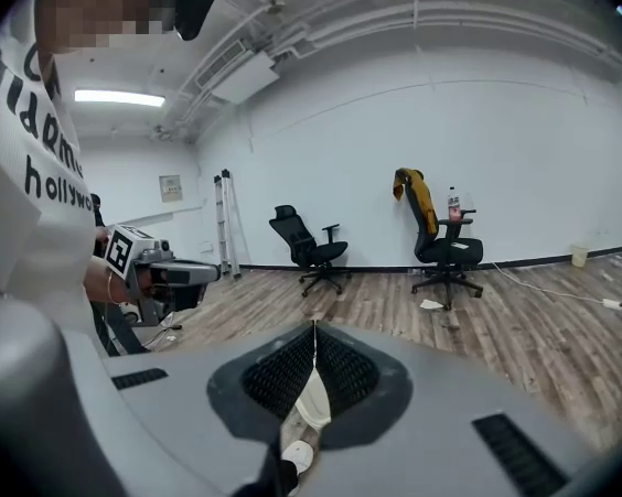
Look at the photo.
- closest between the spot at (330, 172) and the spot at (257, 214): The spot at (330, 172).
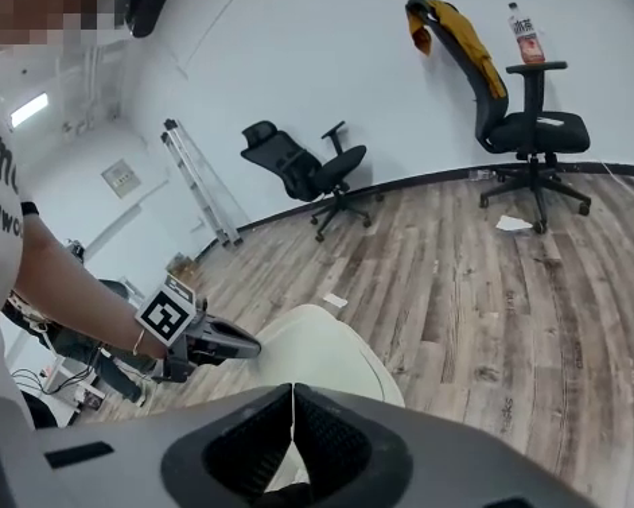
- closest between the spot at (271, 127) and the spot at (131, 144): The spot at (271, 127).
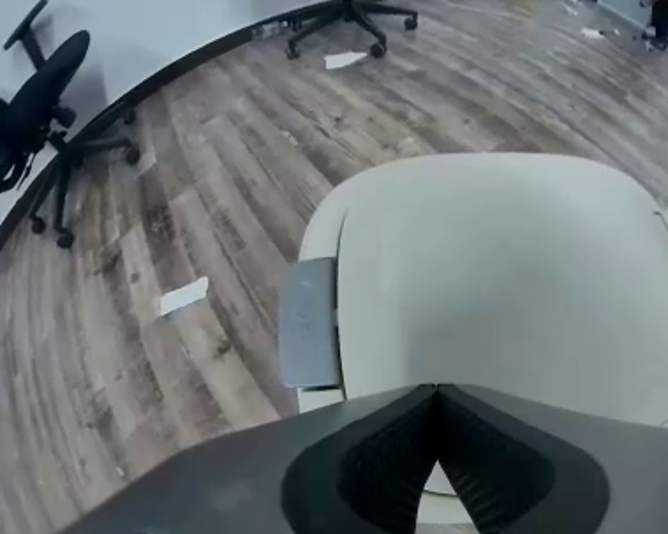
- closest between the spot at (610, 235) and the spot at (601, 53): The spot at (610, 235).
